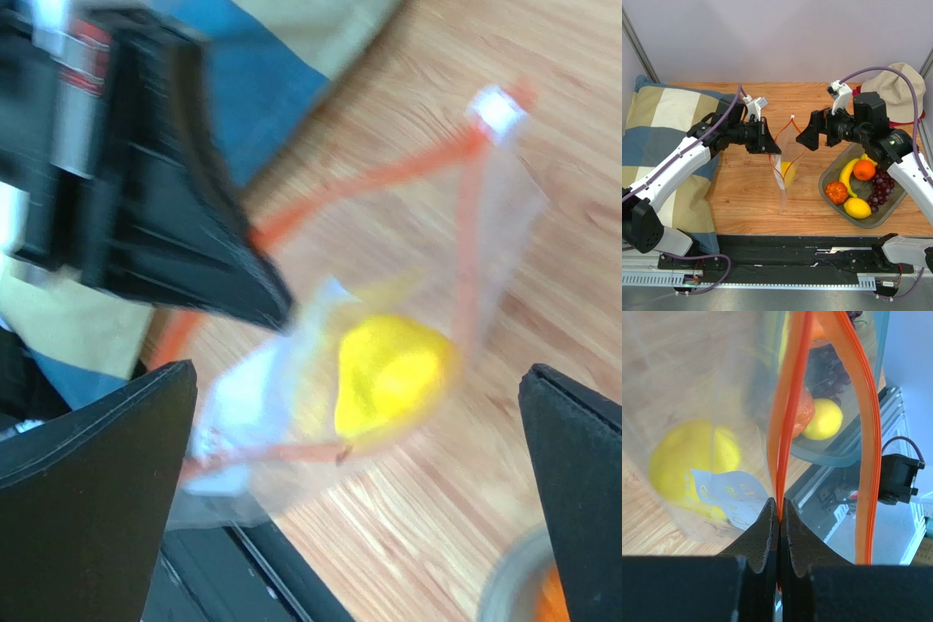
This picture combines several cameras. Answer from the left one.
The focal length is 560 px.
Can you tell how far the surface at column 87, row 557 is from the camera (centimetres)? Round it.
Around 10 centimetres.
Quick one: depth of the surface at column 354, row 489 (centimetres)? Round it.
45 centimetres, roughly.
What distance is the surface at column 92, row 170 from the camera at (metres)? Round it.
That's 0.19 metres.
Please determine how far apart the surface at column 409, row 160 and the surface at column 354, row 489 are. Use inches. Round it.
Close to 11 inches.
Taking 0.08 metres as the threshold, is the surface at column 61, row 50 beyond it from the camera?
Yes.
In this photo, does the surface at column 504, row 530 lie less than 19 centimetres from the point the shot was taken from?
No.
